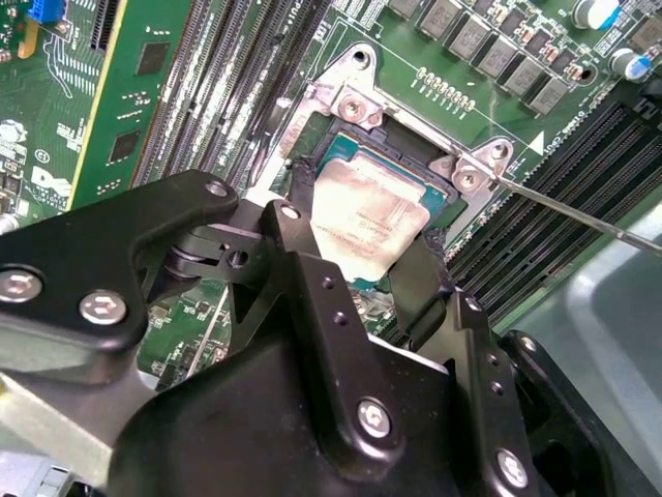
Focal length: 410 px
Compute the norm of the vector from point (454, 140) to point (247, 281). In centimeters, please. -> Around 8.3 centimeters, point to point.
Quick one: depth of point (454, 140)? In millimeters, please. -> 138 millimeters.
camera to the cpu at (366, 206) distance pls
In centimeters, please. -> Roughly 14.3 centimeters from the viewpoint.
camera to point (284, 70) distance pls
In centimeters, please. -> The camera is 12.7 centimeters from point (284, 70).
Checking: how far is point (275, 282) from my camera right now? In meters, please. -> Its depth is about 0.093 meters.
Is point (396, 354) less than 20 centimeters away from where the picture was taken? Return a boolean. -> True
